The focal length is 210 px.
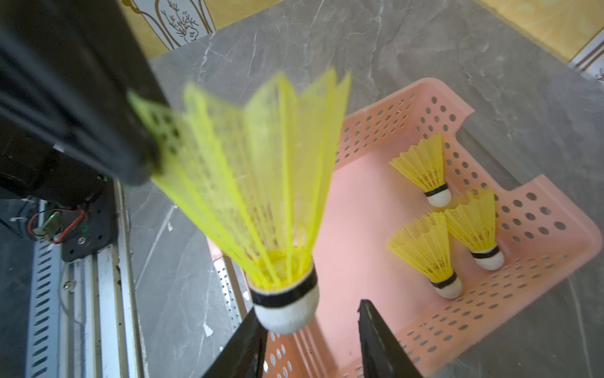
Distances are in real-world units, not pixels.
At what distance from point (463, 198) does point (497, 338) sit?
139 mm

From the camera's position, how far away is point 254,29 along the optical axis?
45.6 cm

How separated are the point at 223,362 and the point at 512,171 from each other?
37.9 centimetres

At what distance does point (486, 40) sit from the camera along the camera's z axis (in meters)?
0.38

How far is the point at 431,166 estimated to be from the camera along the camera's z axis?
256 mm

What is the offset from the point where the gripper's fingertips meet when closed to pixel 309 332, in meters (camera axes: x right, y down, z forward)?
(0.000, 0.097, 0.142)

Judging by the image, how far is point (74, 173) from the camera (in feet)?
0.95

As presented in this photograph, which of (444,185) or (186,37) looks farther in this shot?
(186,37)

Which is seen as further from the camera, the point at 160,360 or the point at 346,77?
the point at 346,77

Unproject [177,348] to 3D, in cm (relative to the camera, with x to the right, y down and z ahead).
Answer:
(-15.4, 17.2, 24.9)

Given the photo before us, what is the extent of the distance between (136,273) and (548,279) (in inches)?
17.22

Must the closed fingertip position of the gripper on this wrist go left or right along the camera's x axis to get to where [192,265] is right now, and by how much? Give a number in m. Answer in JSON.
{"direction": "left", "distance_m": 0.156}

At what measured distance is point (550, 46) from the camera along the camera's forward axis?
360 mm

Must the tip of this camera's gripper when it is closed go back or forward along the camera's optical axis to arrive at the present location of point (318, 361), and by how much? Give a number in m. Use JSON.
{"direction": "forward", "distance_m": 0.129}

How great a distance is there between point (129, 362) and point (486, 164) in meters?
0.51

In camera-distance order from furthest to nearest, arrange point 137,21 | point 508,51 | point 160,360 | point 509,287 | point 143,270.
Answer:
point 137,21 → point 508,51 → point 143,270 → point 160,360 → point 509,287

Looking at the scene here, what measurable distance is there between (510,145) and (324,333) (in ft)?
1.13

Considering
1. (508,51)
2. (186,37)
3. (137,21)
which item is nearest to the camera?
(508,51)

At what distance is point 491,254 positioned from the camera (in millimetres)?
225

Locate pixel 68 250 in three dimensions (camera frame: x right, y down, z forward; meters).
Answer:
(-0.336, 0.077, 0.295)

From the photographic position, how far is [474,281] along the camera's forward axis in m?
0.24

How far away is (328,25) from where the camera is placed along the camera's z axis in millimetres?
434

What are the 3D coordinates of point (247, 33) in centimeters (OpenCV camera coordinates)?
(-13.1, -31.3, 45.3)

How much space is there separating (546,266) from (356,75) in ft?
1.12

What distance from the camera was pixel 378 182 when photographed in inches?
11.58

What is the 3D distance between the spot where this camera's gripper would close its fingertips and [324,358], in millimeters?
175

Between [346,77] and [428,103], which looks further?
[346,77]
